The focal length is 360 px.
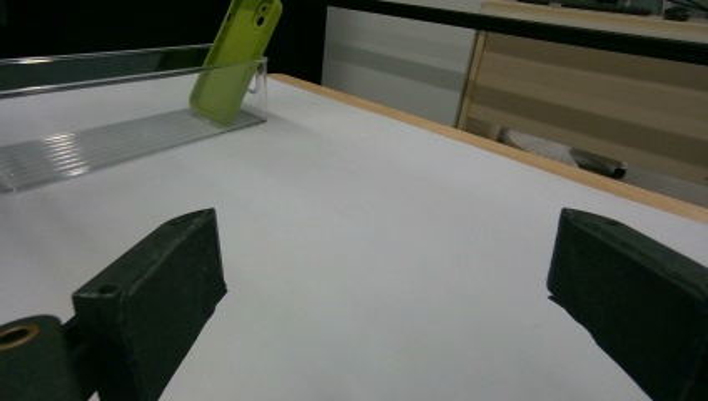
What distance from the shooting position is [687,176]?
1.146 meters

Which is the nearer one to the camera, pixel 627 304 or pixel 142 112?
pixel 627 304

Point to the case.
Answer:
[232,57]

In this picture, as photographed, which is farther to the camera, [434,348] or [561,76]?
[561,76]

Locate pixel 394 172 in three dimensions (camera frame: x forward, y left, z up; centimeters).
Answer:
(35.3, -4.0, 2.6)

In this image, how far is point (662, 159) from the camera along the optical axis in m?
1.162

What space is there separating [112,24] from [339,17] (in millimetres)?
988

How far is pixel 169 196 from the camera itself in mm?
286

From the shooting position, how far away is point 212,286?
0.291 ft

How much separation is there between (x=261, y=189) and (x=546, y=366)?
235 millimetres

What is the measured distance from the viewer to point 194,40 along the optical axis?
117.1 cm

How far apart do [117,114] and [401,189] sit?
0.255 metres

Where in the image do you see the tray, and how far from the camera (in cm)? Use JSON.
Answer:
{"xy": [126, 139], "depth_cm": 32.3}

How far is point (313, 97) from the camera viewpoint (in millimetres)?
537

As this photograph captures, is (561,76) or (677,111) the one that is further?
(561,76)

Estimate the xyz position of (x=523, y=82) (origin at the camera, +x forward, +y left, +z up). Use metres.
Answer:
(1.330, -0.627, 0.432)

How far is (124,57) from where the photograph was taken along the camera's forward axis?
369 millimetres

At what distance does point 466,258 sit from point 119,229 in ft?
0.788

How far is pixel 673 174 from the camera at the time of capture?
1163 millimetres
